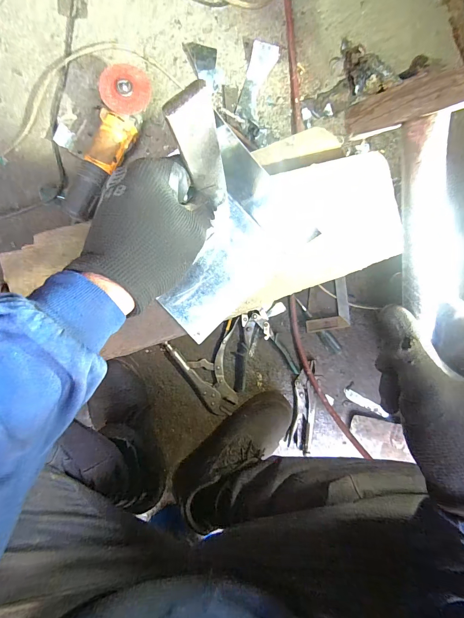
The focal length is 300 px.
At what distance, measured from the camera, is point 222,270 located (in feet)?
1.185

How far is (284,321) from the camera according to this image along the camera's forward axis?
682mm

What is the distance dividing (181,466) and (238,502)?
21.9 centimetres

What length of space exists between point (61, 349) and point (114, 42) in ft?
2.360

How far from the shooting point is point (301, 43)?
2.161 ft

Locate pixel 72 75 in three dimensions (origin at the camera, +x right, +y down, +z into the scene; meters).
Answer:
(-0.318, -0.467, 0.599)

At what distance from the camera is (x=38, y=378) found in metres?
0.181

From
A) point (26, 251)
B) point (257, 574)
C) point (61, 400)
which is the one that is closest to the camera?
point (61, 400)

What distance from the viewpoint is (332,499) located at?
0.362 m

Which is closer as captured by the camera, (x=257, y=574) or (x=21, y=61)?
(x=257, y=574)

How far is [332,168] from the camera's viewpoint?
0.373 metres

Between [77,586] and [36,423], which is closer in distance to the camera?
[36,423]

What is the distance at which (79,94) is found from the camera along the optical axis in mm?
605

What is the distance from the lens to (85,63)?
1.970ft

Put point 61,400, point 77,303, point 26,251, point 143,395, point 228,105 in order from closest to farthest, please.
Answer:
point 77,303 → point 61,400 → point 26,251 → point 143,395 → point 228,105

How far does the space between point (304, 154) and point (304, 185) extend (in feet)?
0.196

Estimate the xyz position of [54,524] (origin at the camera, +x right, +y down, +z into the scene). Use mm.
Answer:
(-158, 191, 265)

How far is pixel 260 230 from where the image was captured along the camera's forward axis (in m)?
0.375

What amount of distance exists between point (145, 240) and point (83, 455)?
28.3cm

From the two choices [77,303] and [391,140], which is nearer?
[77,303]

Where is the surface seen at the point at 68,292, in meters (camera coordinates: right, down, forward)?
(-0.106, -0.011, 0.193)

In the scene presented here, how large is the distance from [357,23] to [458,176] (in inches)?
18.85

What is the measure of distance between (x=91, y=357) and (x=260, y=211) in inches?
10.60
